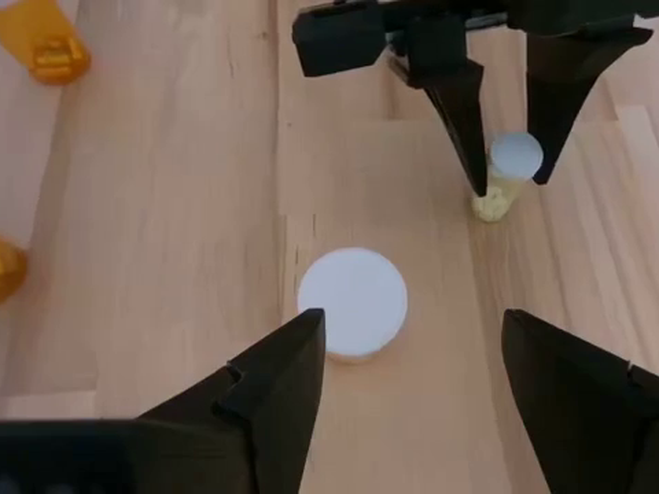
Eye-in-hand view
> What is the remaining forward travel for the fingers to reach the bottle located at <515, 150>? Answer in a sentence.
The approach depth from the fingertips to the bottle located at <515, 150> is about 12.7cm.
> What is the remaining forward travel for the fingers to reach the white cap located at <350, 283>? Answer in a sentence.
The approach depth from the fingertips to the white cap located at <350, 283> is about 7.0cm.
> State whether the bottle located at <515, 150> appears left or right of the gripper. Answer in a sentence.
Relative to the gripper, the bottle located at <515, 150> is on the right.
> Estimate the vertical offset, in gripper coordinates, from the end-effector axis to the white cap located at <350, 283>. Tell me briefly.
The gripper should go 2.0cm down.
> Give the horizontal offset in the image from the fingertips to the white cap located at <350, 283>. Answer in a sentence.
The TCP must translate sideways to align with the white cap located at <350, 283>, by 2.1cm to the left.
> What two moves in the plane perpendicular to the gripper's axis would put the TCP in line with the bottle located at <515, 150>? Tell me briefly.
It's 5.7cm to the right and 2.5cm up.
